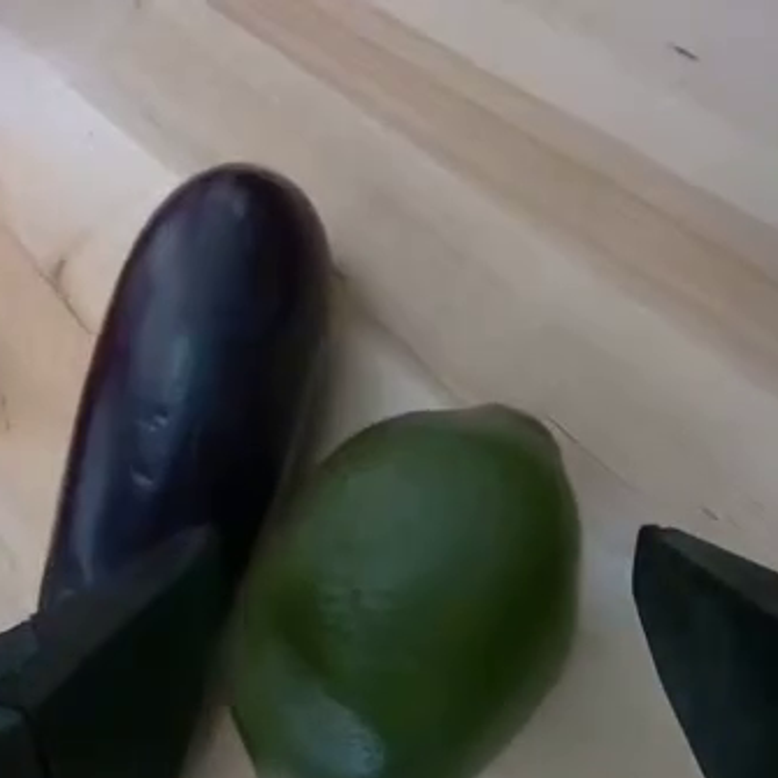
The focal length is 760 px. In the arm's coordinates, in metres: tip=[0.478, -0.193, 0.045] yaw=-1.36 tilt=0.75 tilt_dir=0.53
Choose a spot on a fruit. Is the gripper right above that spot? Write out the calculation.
Fruit: pixel (402, 609)
Where the gripper would land: (431, 556)
Offset right in the picture ≈ -0.004 m
Offset up in the picture ≈ -0.008 m
Picture right, in the arm's axes = (cos(yaw), sin(yaw)) = (cos(-1.36), sin(-1.36)) = (0.209, -0.978)
Picture up, in the arm's axes = (-sin(yaw), cos(yaw)) = (0.978, 0.209)
Move = offset right × picture right + offset up × picture up = -0.004 × (0.209, -0.978) + (-0.008) × (0.978, 0.209) = (-0.009, 0.002) m
Goal = tip + move = (0.478, -0.193) + (-0.009, 0.002) = (0.469, -0.191) m
Distance to move = √((-0.009)² + 0.002²) = 0.009 m
Lined up (within 0.02 m)? 0.009 < 0.02, so yes
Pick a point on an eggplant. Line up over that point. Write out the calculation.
Eggplant: pixel (182, 386)
Where the gripper would land: (431, 556)
Offset right in the picture ≈ -0.047 m
Offset up in the picture ≈ 0.035 m
Picture right, in the arm's axes = (cos(yaw), sin(yaw)) = (cos(-1.36), sin(-1.36)) = (0.209, -0.978)
Picture up, in the arm's axes = (-sin(yaw), cos(yaw)) = (0.978, 0.209)
Move = offset right × picture right + offset up × picture up = -0.047 × (0.209, -0.978) + 0.035 × (0.978, 0.209) = (0.024, 0.053) m
Goal = tip + move = (0.478, -0.193) + (0.024, 0.053) = (0.502, -0.140) m
Distance to move = √(0.024² + 0.053²) = 0.058 m
Lined up to begin with (within 0.02 m)? 0.058 ≥ 0.02, so no
